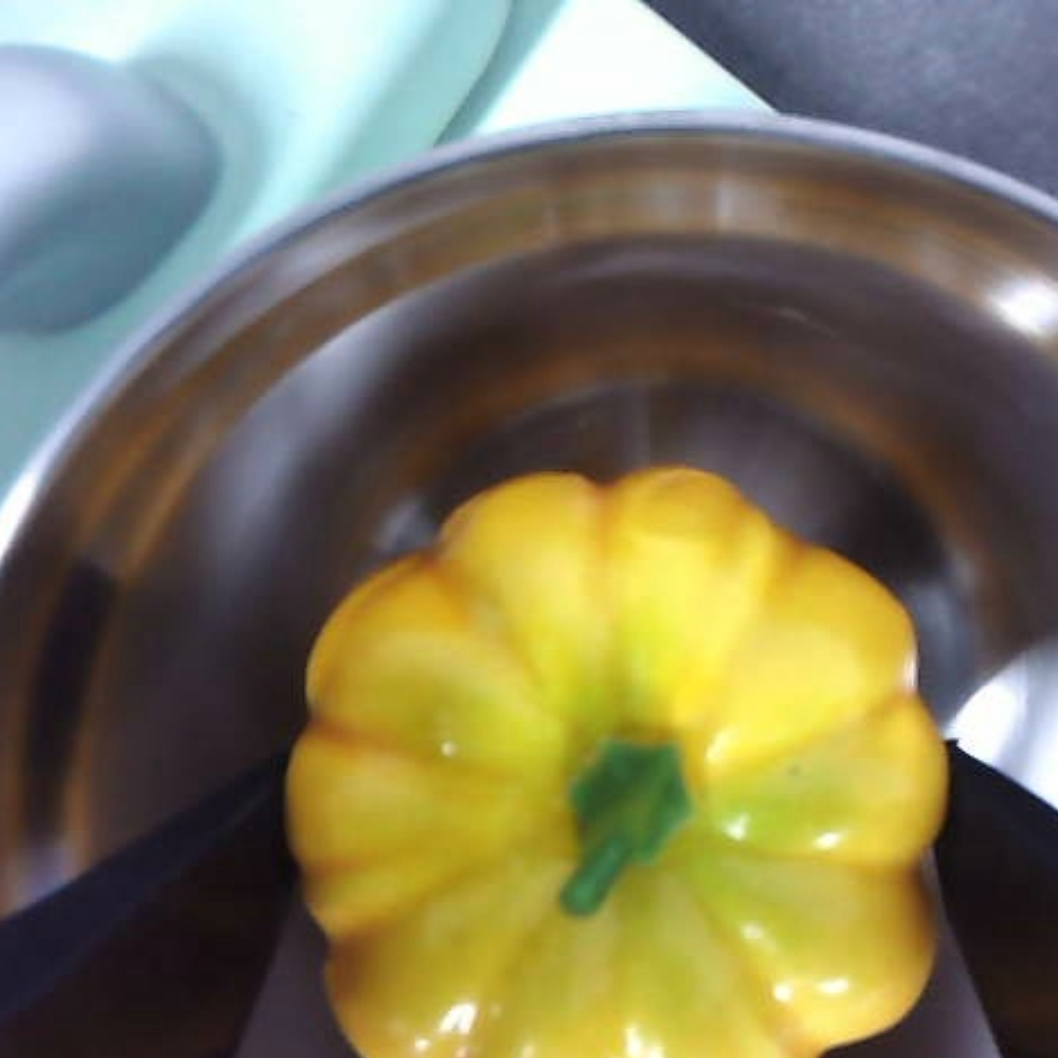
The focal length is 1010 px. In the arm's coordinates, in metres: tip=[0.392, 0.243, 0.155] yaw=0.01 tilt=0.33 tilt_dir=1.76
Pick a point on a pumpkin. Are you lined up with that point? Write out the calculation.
Pumpkin: at (553, 635)
Going straight down, the gripper lands at: (621, 782)
Offset right in the picture: about -0.006 m
Offset up in the picture: about 0.021 m
Picture right, in the arm's axes = (cos(yaw), sin(yaw)) = (cos(0.01), sin(0.01)) = (1.000, 0.010)
Picture up, in the arm's axes = (-sin(yaw), cos(yaw)) = (-0.010, 1.000)
Move = offset right * picture right + offset up * picture up = -0.006 * (1.000, 0.010) + 0.021 * (-0.010, 1.000) = (-0.006, 0.021) m
Target = tip + move = (0.392, 0.243) + (-0.006, 0.021) = (0.386, 0.264) m
Distance to move = sqrt((-0.006)^2 + 0.021^2) = 0.022 m
Lined up (within 0.02 m)? 0.022 >= 0.02, so no
